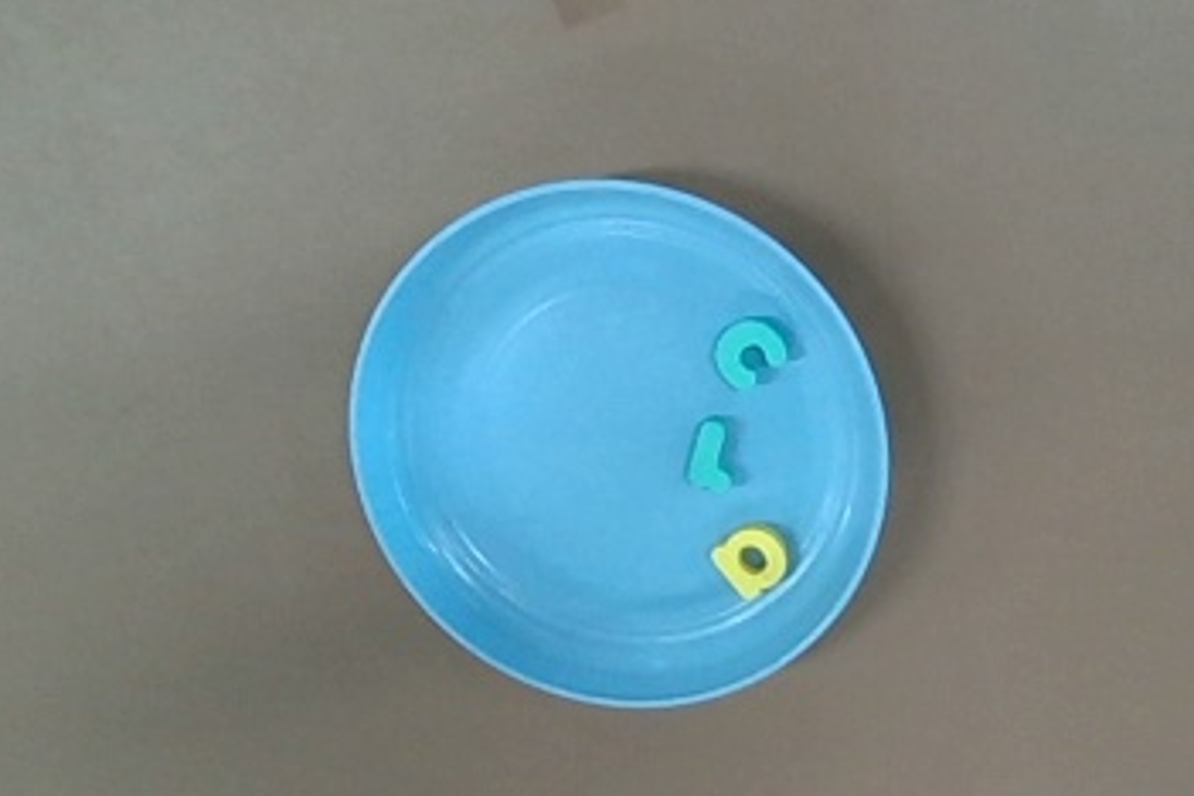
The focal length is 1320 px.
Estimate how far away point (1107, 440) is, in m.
0.464
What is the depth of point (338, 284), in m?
0.489
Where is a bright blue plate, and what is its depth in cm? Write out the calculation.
Location: (535, 382)
Opposite edges: (352, 443), (886, 443)
Span in pixels = 886 - 352 = 534 px
Real span ≈ 19.4 cm
Depth = focal length * real span / span in pixels = 1320 * 19.4 / 534 = 48.0 cm
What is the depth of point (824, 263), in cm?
45.8
